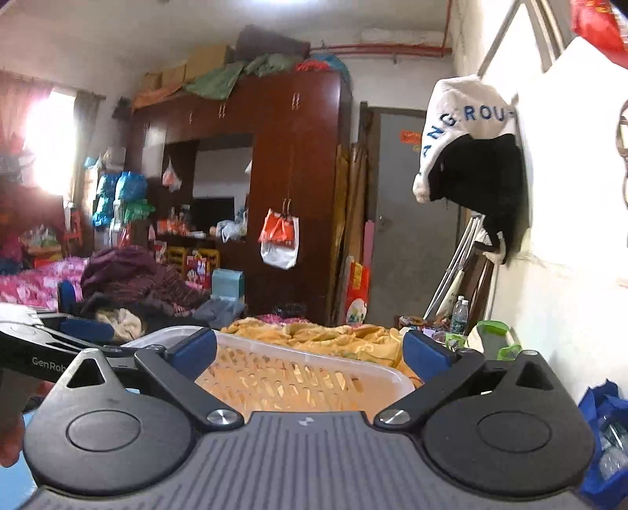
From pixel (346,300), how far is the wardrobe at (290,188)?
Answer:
109 cm
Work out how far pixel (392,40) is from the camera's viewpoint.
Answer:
234 cm
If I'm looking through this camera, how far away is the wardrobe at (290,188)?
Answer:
245 cm
